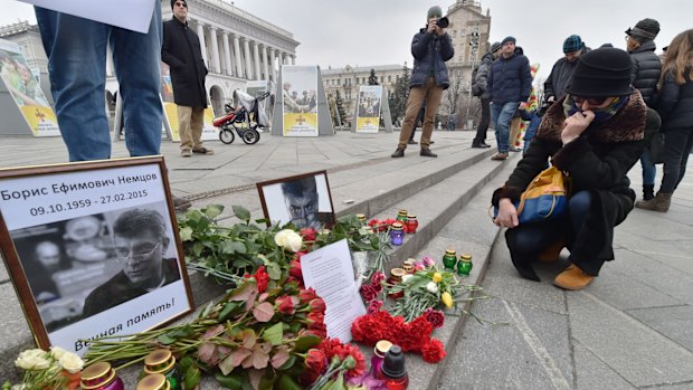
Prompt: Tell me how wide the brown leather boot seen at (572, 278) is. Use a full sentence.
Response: The brown leather boot seen at (572, 278) is roughly 0.11 meters across.

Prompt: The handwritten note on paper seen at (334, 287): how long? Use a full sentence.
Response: In real life, the handwritten note on paper seen at (334, 287) is about 0.30 meters long.

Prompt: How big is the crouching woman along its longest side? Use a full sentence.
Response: The span of the crouching woman along its longest direction is 1.00 meters.

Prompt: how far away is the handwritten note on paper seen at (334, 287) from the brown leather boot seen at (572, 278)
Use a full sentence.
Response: The direct distance between the brown leather boot seen at (572, 278) and the handwritten note on paper seen at (334, 287) works out to 1.12 meters.

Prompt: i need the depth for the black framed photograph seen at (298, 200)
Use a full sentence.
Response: The distance between the lens and the black framed photograph seen at (298, 200) is 1.45 meters.

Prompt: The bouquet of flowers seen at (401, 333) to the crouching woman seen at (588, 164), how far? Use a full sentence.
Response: The segment joining the bouquet of flowers seen at (401, 333) and the crouching woman seen at (588, 164) has a length of 1.03 meters.

